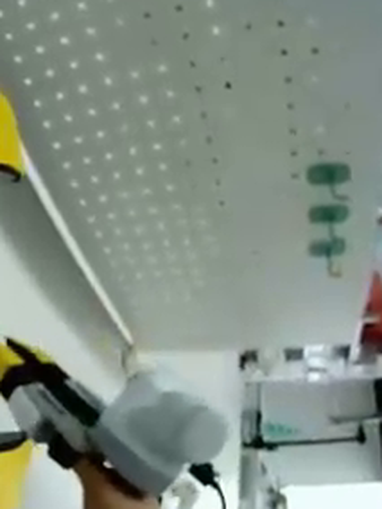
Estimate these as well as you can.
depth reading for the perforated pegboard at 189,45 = 28.7cm
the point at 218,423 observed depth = 20.9cm
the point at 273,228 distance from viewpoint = 41.7cm
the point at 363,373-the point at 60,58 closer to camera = The point at 60,58
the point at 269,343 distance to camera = 58.2cm
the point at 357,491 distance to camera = 409.7cm
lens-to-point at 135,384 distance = 23.0cm
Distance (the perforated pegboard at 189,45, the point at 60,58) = 11.6cm
